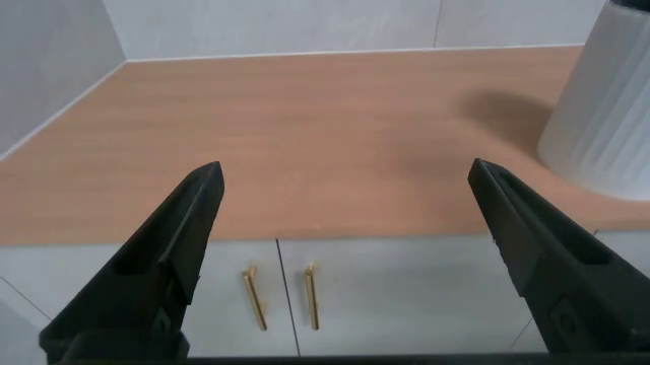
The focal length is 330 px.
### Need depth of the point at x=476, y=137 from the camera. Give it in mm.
518

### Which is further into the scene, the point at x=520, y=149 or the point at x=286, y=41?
point at x=286, y=41

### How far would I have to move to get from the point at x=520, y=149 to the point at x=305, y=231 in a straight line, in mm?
352

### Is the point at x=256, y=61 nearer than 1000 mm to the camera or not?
Yes.

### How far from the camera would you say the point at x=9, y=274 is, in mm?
418

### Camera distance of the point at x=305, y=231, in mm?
378

